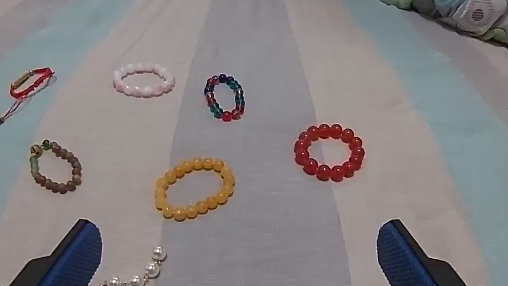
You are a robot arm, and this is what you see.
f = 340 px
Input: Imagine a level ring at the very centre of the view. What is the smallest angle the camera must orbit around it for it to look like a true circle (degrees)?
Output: 46
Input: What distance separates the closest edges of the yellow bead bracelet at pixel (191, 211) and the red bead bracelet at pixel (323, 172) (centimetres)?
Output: 6.7
